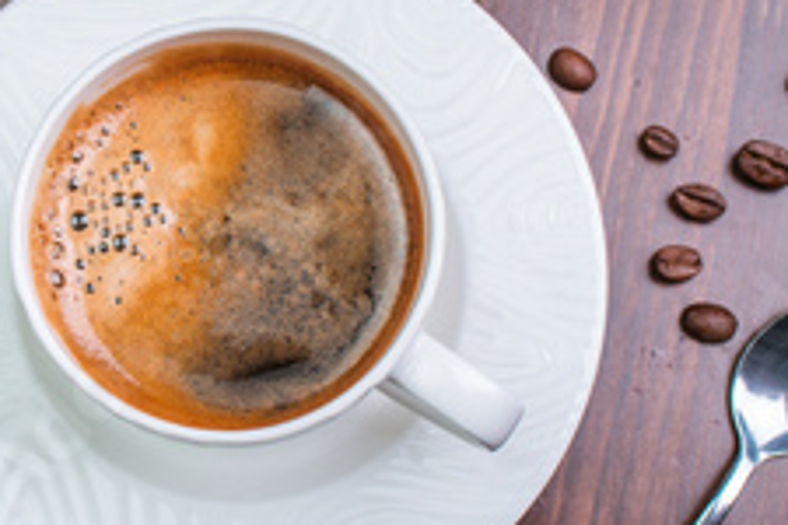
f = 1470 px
Between the white saucer and the white coffee cup, the nearer to the camera turns out to be the white coffee cup.
The scene depth at the surface at (302,159) is 0.291 meters.
The estimated depth of the surface at (467,211) from the camera is 0.302 meters.
The range from the camera to the surface at (12,414) is 0.301 meters.
Along the camera's viewing axis, the surface at (148,229) is 0.293 meters out.
